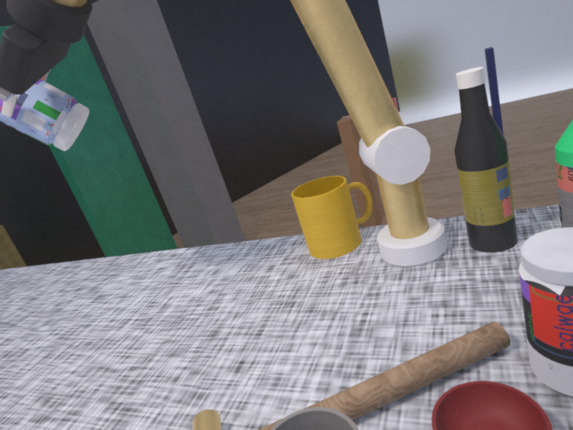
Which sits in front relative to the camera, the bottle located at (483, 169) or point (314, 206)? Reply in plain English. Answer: Of the bottle located at (483, 169) and point (314, 206), nearest the camera position is the bottle located at (483, 169).
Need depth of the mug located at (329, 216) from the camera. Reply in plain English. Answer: The mug located at (329, 216) is at a depth of 625 mm.
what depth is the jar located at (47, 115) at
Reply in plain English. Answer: The jar located at (47, 115) is at a depth of 470 mm.
